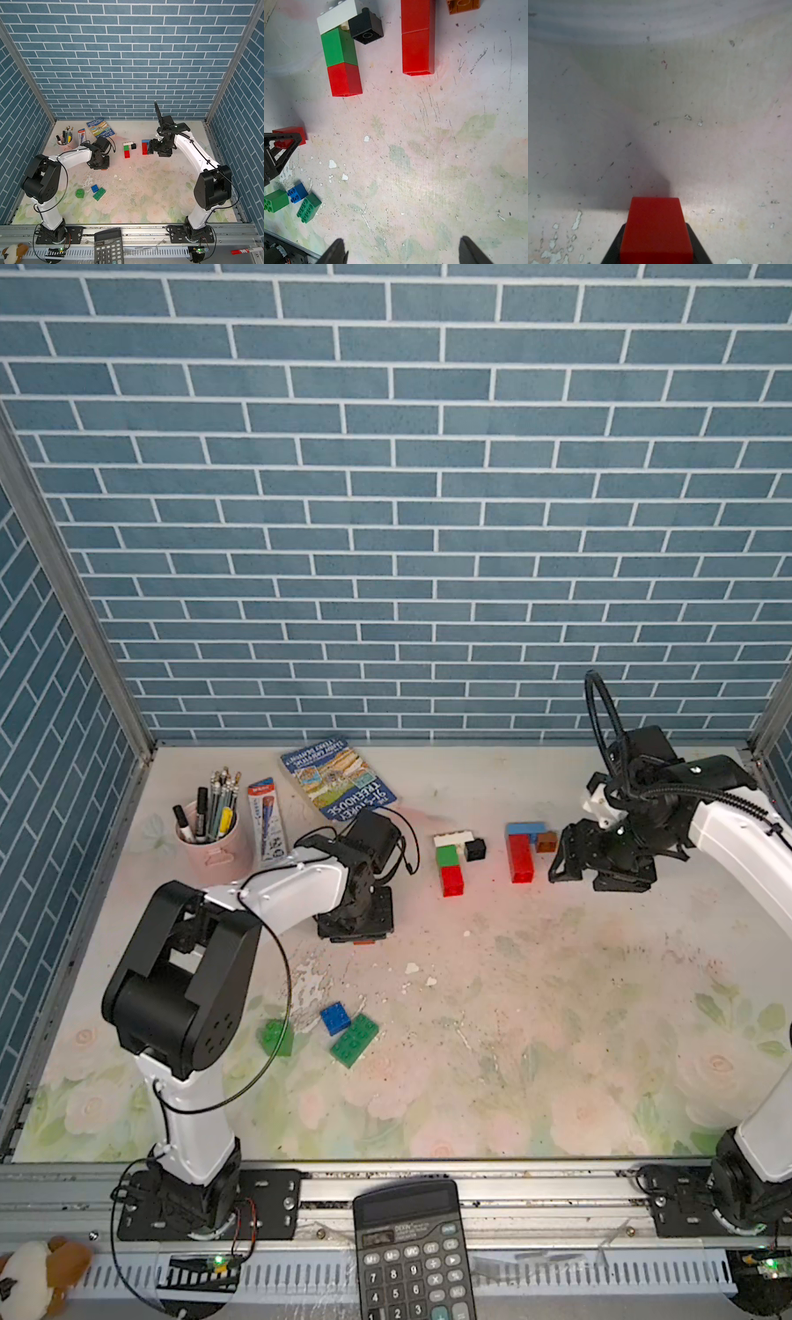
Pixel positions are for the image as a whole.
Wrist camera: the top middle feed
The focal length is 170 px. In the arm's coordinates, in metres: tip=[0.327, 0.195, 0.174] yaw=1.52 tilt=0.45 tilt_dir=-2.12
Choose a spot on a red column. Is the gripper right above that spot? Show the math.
Red column: pixel (418, 35)
Spot straight below the gripper: (443, 158)
Gap right in the picture ≈ -0.032 m
Gap up in the picture ≈ 0.142 m
Picture right, in the arm's axes = (cos(yaw), sin(yaw)) = (cos(1.52), sin(1.52)) = (0.051, 0.999)
Picture up, in the arm's axes = (-sin(yaw), cos(yaw)) = (-0.999, 0.051)
Move = gap right × picture right + gap up × picture up = -0.032 × (0.051, 0.999) + 0.142 × (-0.999, 0.051) = (-0.143, -0.025) m
New position = tip + move = (0.327, 0.195) + (-0.143, -0.025) = (0.184, 0.170) m
Distance to move = √((-0.143)² + (-0.025)²) = 0.145 m
Lined up (within 0.02 m)? 0.145 ≥ 0.02, so no
